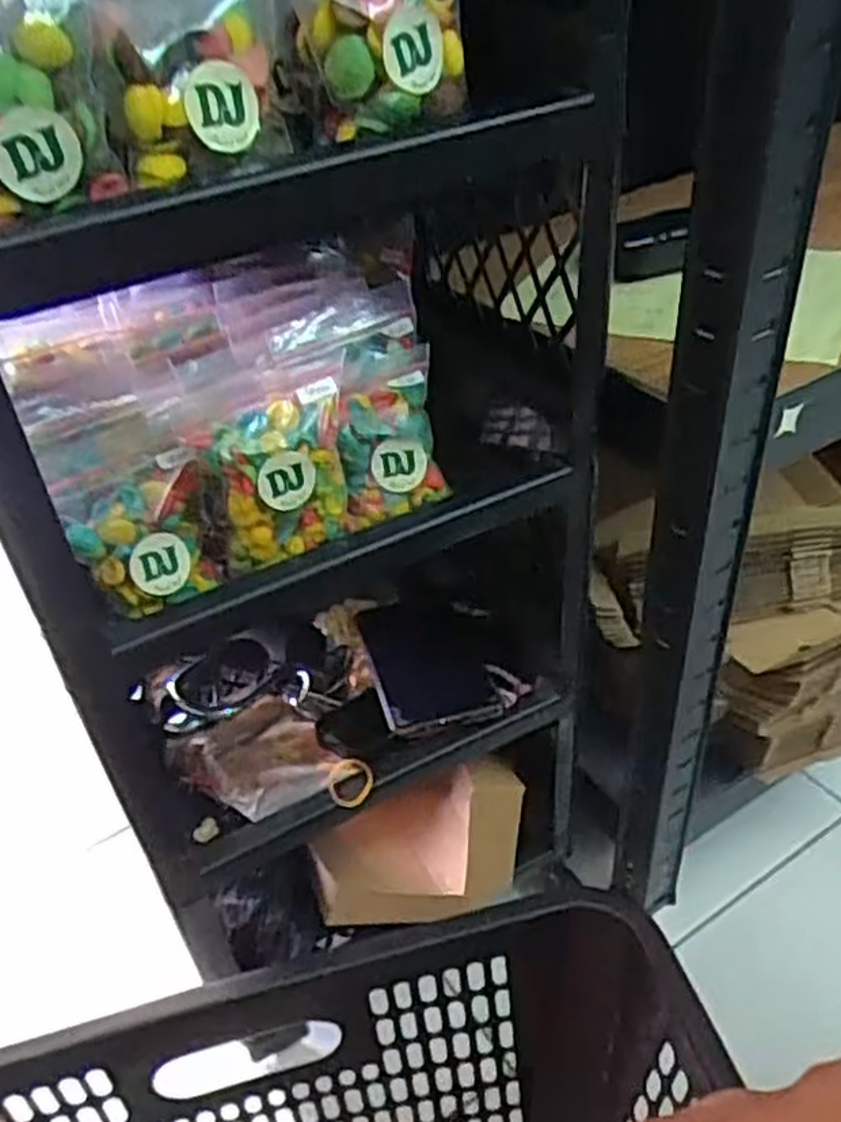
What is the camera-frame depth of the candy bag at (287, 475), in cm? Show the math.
Edges: (273, 388), (273, 566)
Real size across the line of sight ~ 8.7 cm
Apparent size = 566 - 388 = 178 px
Focal length ~ 910 px
Distance = focal length * real size / apparent size = 910 * 8.7 / 178 = 44.5 cm
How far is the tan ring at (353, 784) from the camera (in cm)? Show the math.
Edges: (350, 758), (350, 810)
Real size across the line of sight ~ 3.3 cm
Apparent size = 810 - 758 = 52 px
Distance = focal length * real size / apparent size = 910 * 3.3 / 52 = 57.8 cm
